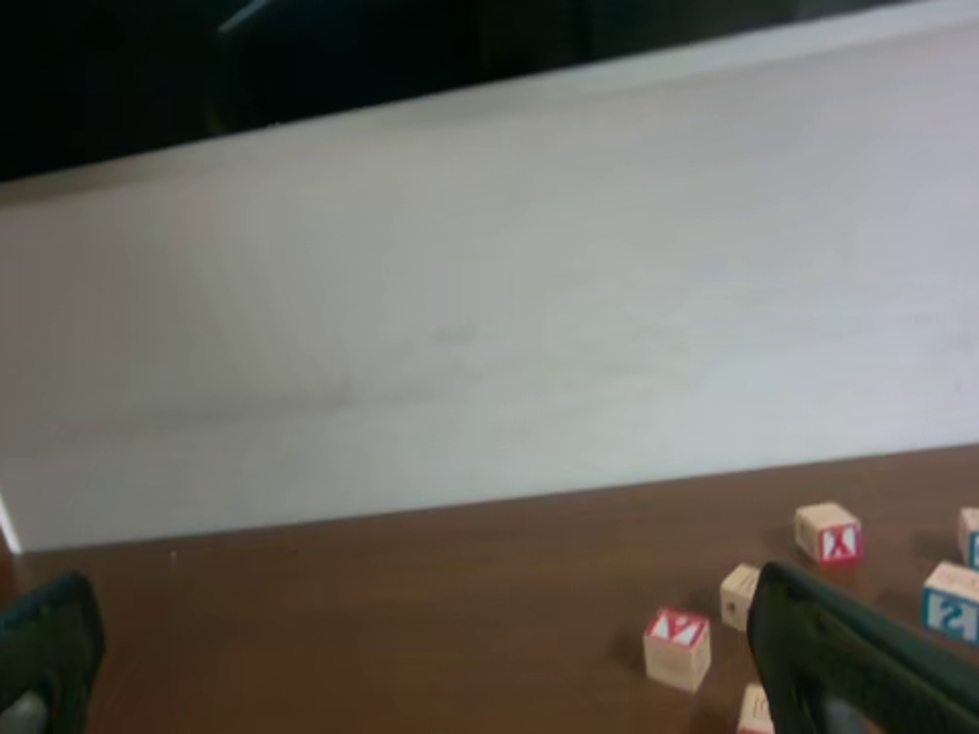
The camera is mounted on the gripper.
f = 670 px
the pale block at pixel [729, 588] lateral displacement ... Right 191 mm
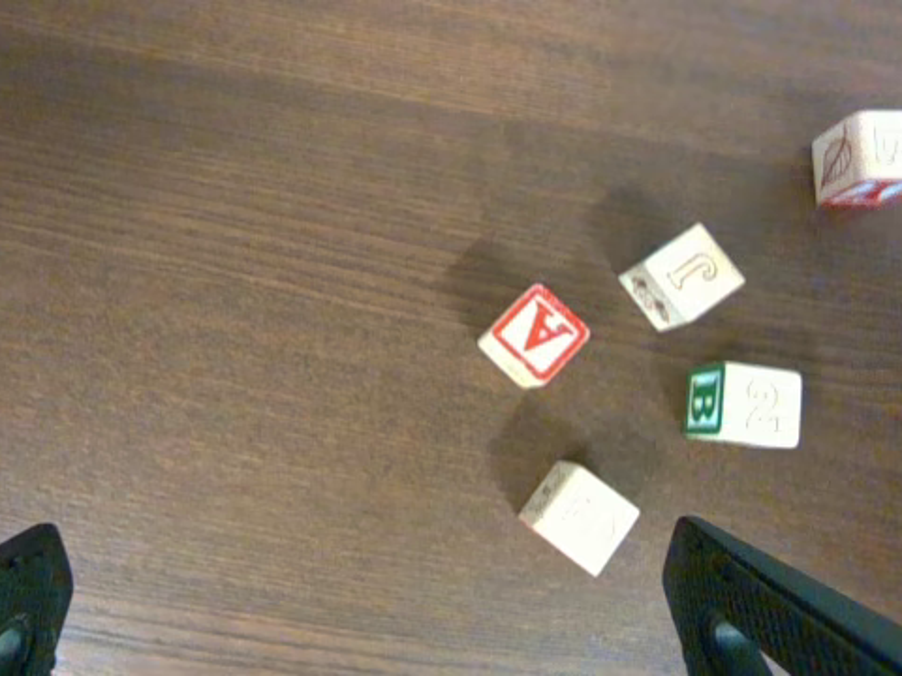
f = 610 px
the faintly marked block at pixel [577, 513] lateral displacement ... Right 79 mm
